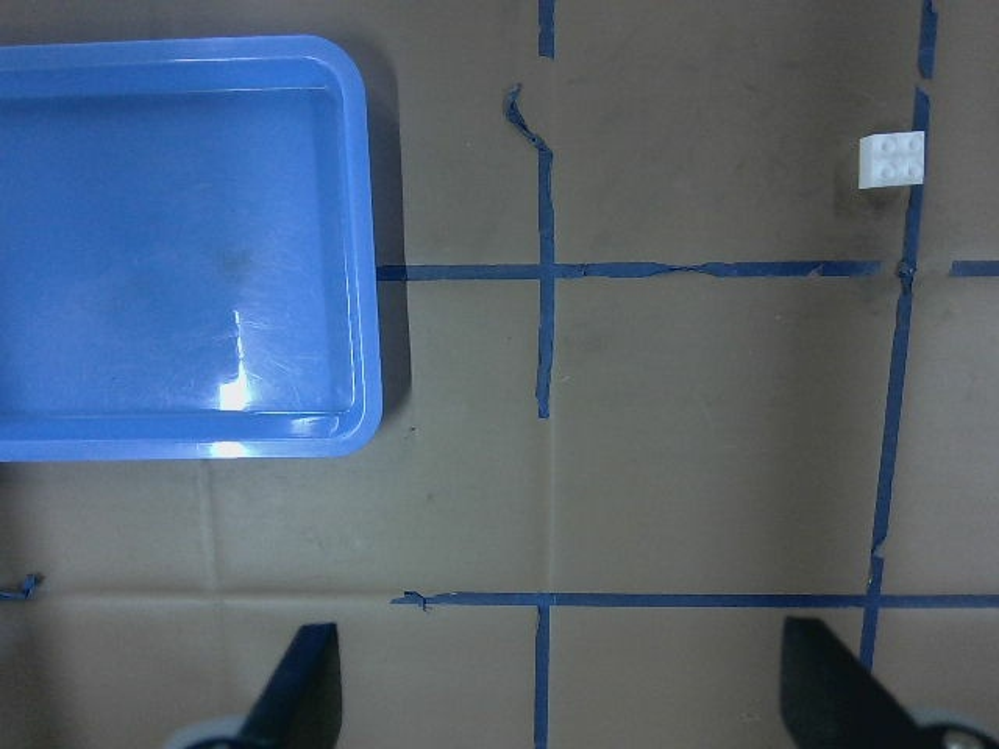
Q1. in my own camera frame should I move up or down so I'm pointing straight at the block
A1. up

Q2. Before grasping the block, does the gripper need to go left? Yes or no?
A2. no

